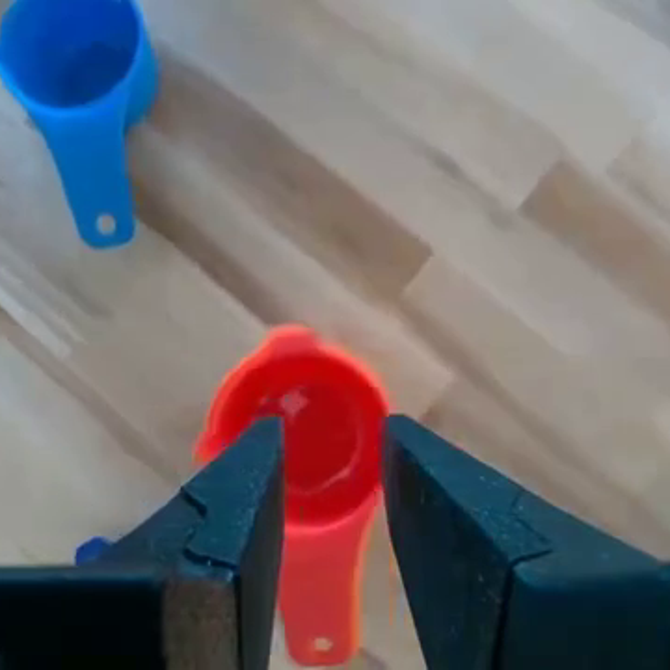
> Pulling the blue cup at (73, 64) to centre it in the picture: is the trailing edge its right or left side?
left
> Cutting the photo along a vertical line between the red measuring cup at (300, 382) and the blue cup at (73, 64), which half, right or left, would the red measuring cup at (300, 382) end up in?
right
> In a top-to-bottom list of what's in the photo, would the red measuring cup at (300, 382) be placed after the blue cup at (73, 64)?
yes
